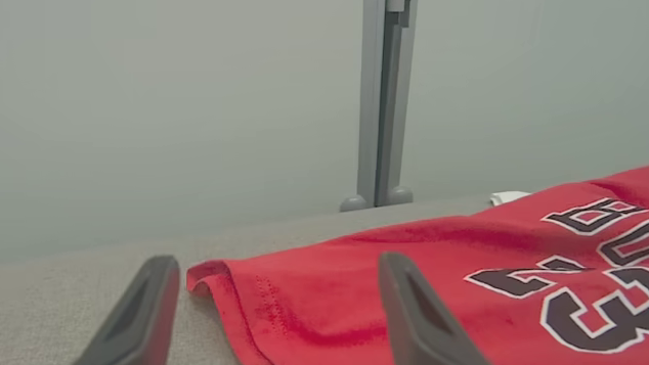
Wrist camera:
Q1. Looking at this photo, what's the depth of the spot at pixel [249, 285]?
A1. about 26.0 centimeters

Q2. Is the spot at pixel [14, 102] more remote from the camera than the spot at pixel [405, 75]?
A2. nope

Q3. Let me know whether the spot at pixel [514, 279] is farther from the camera than 20 centimeters.
A3. yep

Q4. The spot at pixel [514, 279] is how far from the spot at pixel [14, 102]?
A4. about 53.3 centimeters

Q5. Judging by depth only, is the spot at pixel [246, 74] nearer to the viewer than the spot at pixel [338, 334]?
A5. nope

Q6. Tell me if the spot at pixel [152, 23] is nearer to the camera than 130 centimeters.
A6. yep

Q7. How far is the spot at pixel [338, 334] from the spot at pixel [246, 74]?
A7. about 43.1 centimeters

